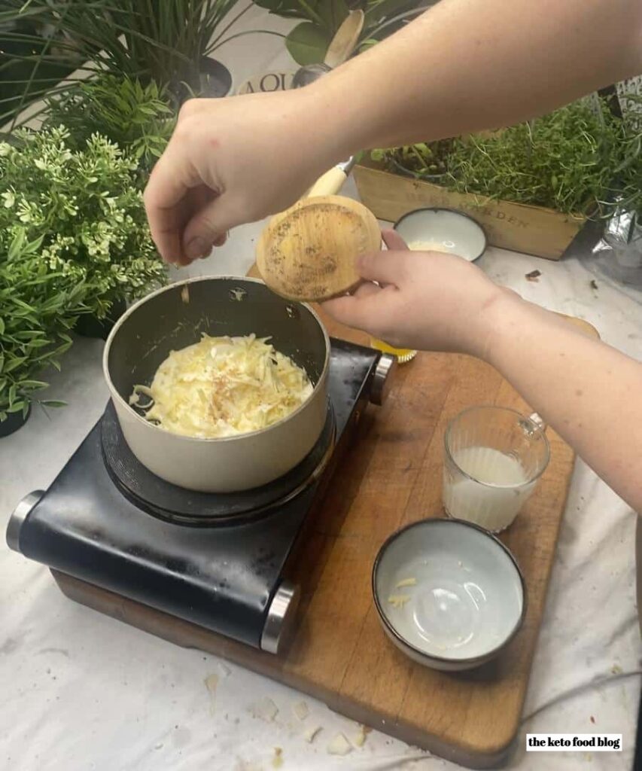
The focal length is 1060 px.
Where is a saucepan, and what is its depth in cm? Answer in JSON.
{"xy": [187, 327], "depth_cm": 83.5}
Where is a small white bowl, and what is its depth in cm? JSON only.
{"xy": [448, 592], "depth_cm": 77.3}
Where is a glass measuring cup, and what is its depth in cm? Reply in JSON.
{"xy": [492, 464], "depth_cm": 84.1}
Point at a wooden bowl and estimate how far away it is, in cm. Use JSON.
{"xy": [317, 248], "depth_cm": 70.5}
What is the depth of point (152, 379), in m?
0.833
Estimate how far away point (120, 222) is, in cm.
88.5
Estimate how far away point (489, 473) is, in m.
0.839
